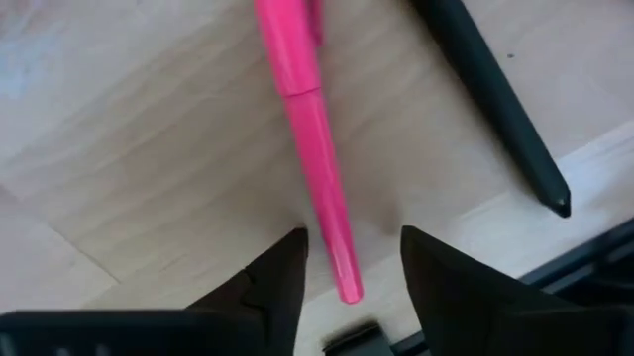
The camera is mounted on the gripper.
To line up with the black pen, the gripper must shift right.
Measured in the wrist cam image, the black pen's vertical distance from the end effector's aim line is 4.8cm up.
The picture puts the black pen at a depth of 9.4cm.
